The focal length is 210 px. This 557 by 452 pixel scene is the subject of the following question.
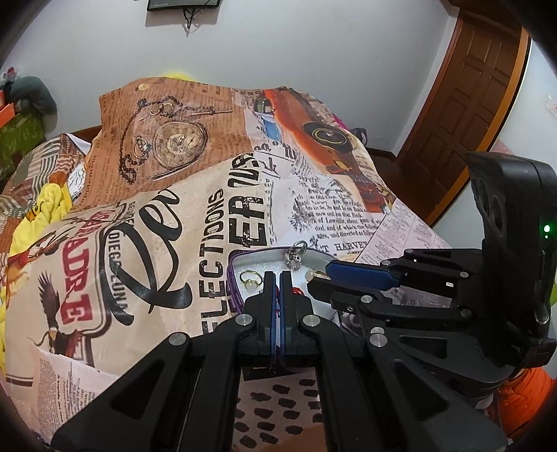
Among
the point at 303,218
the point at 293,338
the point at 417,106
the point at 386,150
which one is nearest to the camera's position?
the point at 293,338

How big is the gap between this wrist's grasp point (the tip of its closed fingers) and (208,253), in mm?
89

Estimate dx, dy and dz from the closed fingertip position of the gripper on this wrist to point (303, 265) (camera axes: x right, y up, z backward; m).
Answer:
(0.021, -0.002, -0.057)

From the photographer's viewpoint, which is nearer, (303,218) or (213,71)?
(303,218)

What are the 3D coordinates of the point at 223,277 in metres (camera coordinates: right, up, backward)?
(-0.051, -0.049, -0.188)

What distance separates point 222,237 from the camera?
204 millimetres

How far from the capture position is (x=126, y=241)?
17.7 cm

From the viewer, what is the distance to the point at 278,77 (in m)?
1.158

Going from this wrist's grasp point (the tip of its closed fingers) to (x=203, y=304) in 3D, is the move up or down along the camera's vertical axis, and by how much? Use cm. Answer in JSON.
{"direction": "down", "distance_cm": 3.4}

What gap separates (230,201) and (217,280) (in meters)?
0.090

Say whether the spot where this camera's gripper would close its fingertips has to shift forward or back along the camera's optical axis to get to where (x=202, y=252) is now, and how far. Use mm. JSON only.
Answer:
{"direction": "forward", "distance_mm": 58}

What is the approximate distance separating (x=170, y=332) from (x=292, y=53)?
148.7 cm

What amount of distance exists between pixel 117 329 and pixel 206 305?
0.295ft

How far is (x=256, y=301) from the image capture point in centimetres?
9.3

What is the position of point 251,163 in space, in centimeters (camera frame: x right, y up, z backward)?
(-4.3, 9.3, -32.1)

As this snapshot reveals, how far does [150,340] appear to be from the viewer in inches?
5.26

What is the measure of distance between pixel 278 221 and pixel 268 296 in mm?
156

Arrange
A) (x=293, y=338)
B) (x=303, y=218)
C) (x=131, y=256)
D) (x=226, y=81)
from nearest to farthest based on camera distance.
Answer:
(x=293, y=338), (x=131, y=256), (x=303, y=218), (x=226, y=81)

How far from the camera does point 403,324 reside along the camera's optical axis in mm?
87

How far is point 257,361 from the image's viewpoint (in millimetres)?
68

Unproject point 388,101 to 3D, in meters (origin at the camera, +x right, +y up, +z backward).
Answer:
(0.972, 1.092, -1.493)

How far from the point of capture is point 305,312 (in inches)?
3.41

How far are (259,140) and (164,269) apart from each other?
12.44 inches

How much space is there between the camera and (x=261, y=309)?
0.286 feet

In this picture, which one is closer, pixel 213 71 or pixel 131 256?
pixel 131 256

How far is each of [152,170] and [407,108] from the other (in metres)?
2.187

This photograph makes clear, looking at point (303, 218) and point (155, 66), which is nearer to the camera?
point (303, 218)
